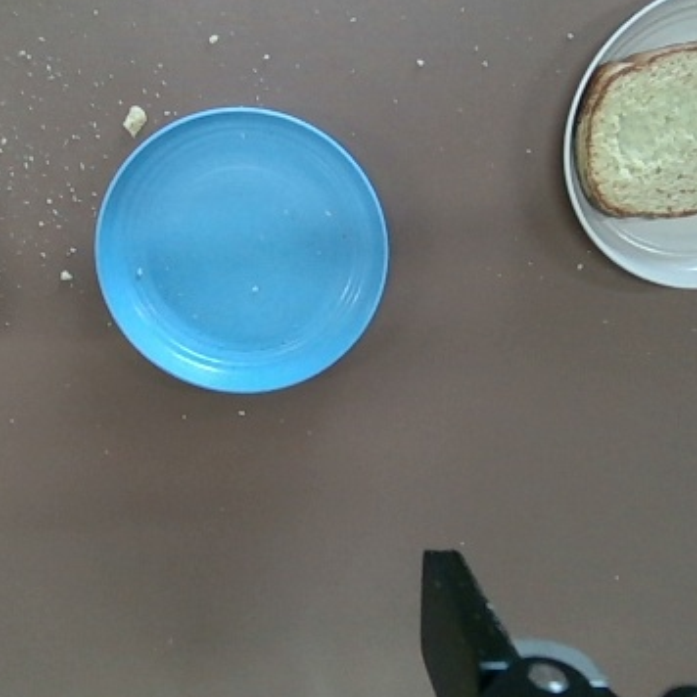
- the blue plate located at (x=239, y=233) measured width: 0.196 metres
